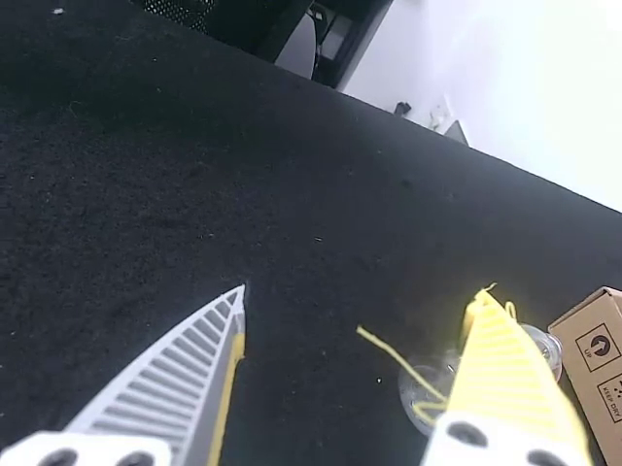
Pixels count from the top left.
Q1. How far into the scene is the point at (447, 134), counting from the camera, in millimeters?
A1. roughly 1479 mm

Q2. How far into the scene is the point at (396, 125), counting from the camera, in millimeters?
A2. roughly 420 mm

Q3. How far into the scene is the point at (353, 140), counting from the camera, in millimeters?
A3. roughly 370 mm

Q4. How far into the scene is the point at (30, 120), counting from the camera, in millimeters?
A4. roughly 241 mm

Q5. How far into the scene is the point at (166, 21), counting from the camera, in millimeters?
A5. roughly 366 mm

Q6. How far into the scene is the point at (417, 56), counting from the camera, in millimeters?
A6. roughly 1660 mm

